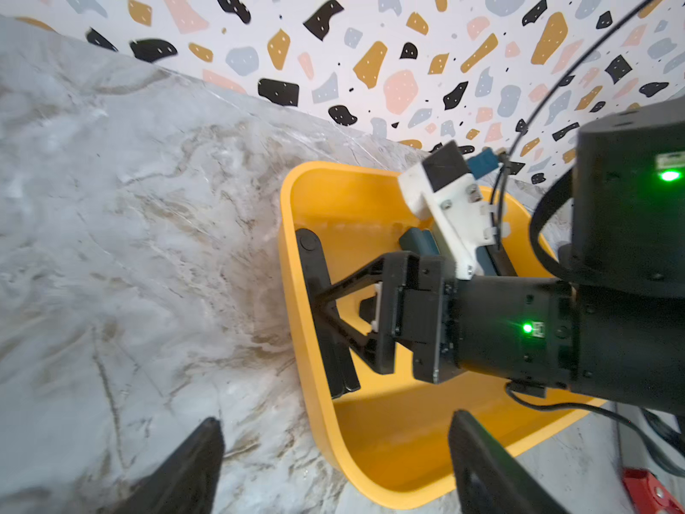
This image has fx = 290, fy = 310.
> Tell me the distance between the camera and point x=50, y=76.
258 mm
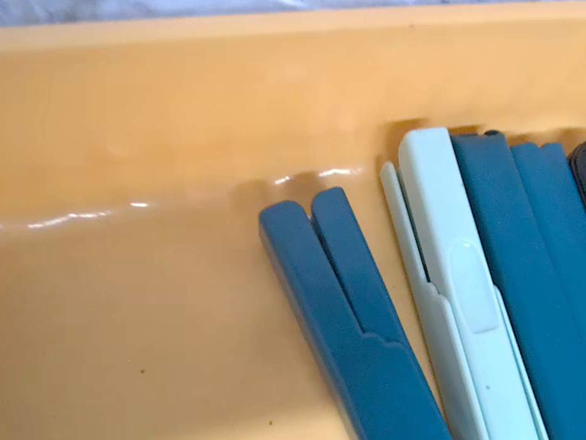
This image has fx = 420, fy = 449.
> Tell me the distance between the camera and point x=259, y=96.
154 mm
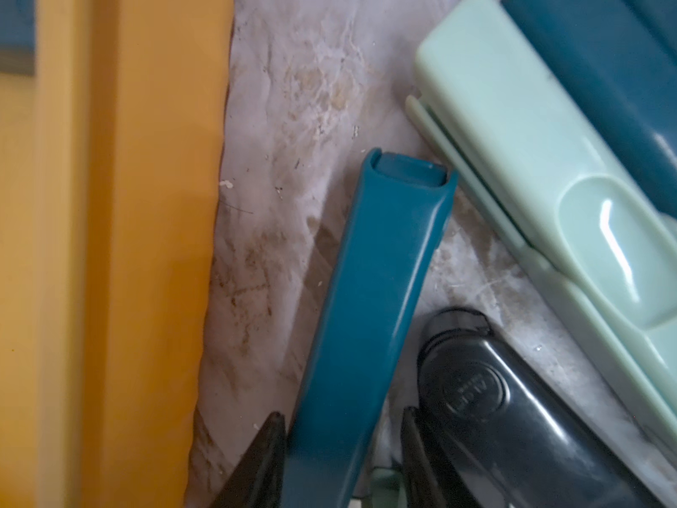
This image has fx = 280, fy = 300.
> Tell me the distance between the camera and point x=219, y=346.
131 mm
